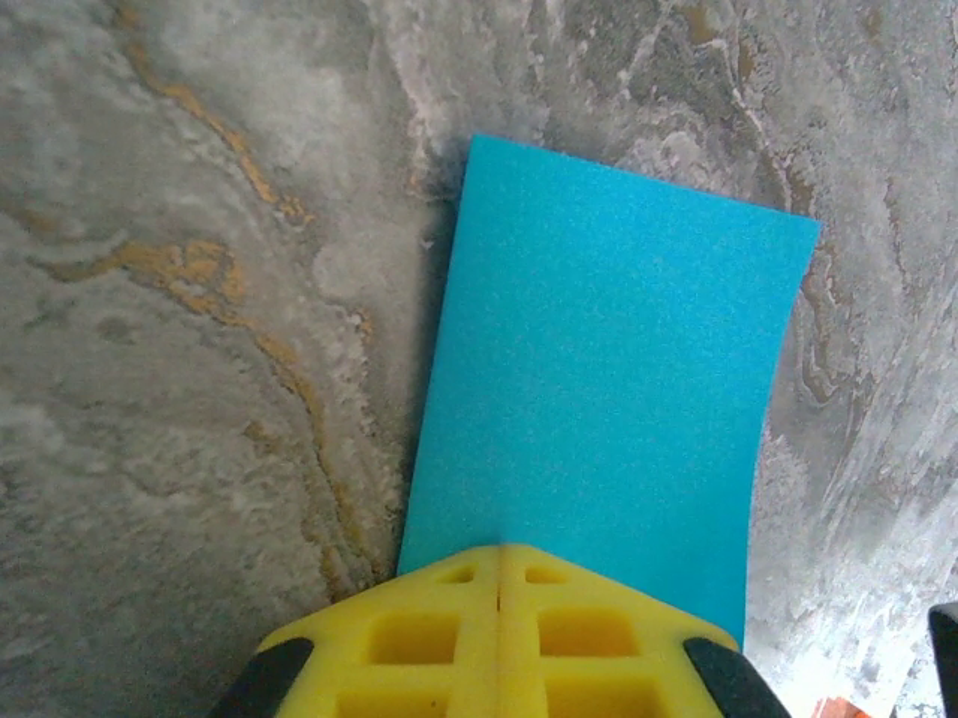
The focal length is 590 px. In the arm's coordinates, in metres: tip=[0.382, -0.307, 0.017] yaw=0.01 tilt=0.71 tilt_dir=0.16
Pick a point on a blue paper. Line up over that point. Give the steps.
Blue paper: at (617, 307)
Going straight down, the gripper lands at: (490, 577)
Offset right in the image ~ 0.016 m
Offset up in the image ~ 0.044 m
Image right, in the arm's axes = (cos(yaw), sin(yaw)) = (cos(0.01), sin(0.01)) = (1.000, 0.010)
Image up, in the arm's axes = (-sin(yaw), cos(yaw)) = (-0.010, 1.000)
Move = offset right * image right + offset up * image up = 0.016 * (1.000, 0.010) + 0.044 * (-0.010, 1.000) = (0.016, 0.044) m
Target = tip + move = (0.382, -0.307) + (0.016, 0.044) = (0.398, -0.263) m
Distance to move = sqrt(0.016**2 + 0.044**2) = 0.047 m
Lined up before the move (within 0.02 m)? 0.047 >= 0.02, so no
